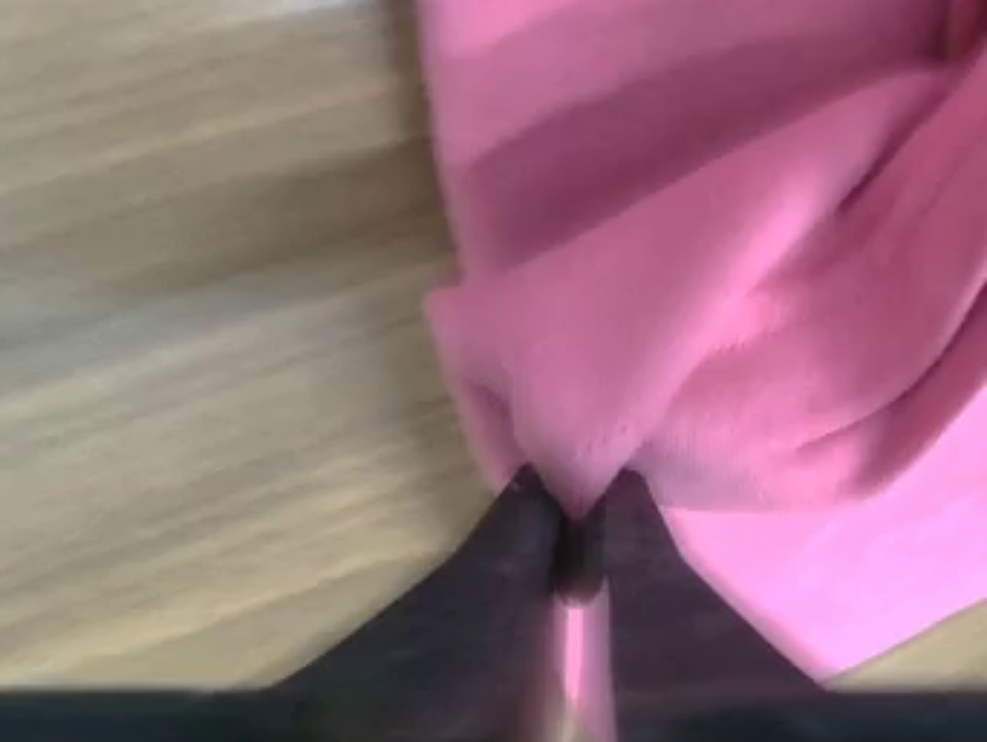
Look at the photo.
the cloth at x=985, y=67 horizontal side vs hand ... Right
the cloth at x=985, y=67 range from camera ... 0.160 meters
